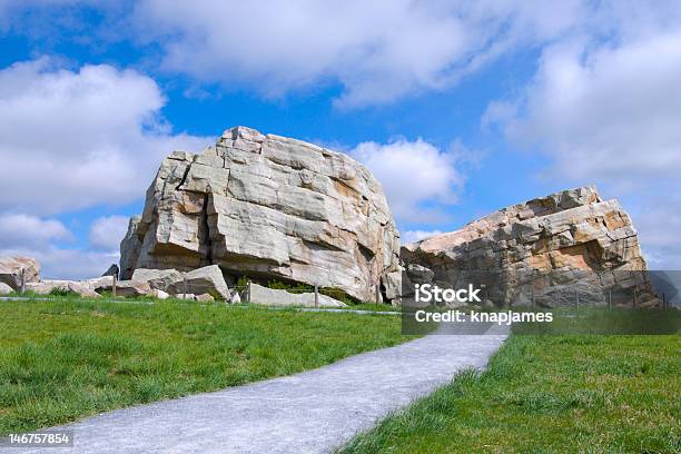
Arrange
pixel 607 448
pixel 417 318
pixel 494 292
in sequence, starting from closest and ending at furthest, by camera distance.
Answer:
pixel 607 448 → pixel 417 318 → pixel 494 292

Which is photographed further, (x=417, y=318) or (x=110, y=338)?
(x=417, y=318)

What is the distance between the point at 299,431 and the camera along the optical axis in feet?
19.0

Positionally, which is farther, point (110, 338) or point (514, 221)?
point (514, 221)

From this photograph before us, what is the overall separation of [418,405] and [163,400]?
11.4 ft

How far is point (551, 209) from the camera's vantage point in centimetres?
6016

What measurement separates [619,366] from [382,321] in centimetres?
1315

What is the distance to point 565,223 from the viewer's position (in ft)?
182

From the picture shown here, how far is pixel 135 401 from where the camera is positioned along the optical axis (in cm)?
770

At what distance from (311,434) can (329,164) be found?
4864cm

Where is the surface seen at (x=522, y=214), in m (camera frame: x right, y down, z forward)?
(19.39, -1.36, 62.34)

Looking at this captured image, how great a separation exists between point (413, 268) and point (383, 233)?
8437 millimetres

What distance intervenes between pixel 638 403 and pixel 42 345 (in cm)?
985

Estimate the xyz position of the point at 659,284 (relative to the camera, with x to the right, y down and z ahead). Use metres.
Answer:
(23.38, 4.20, 42.91)

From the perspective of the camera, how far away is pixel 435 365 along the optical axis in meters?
11.3

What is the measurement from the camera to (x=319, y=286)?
157 ft

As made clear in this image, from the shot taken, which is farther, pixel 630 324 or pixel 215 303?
pixel 215 303

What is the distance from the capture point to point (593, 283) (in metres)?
51.8

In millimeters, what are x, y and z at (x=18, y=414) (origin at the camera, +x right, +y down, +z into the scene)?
(-3685, 2145, 6691)

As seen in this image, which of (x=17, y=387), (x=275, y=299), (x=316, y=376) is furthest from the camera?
(x=275, y=299)

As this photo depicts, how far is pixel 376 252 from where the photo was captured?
55781mm

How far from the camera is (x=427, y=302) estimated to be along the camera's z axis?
34.8 metres

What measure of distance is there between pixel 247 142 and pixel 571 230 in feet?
102
